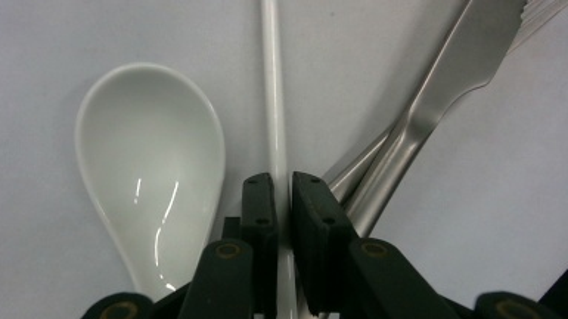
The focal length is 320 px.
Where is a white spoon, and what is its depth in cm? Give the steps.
Location: (149, 142)
Edge pixels: (95, 205), (223, 141)
Apparent size = sqrt((223 - 95)^2 + (205 - 141)^2) = 143 px
Real size: about 4.8 cm
Distance from the camera = focal length * real size / apparent size = 320 * 4.8 / 143 = 10.7 cm
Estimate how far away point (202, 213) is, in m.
0.109
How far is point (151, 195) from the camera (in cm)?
11.1
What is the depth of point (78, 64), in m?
0.108
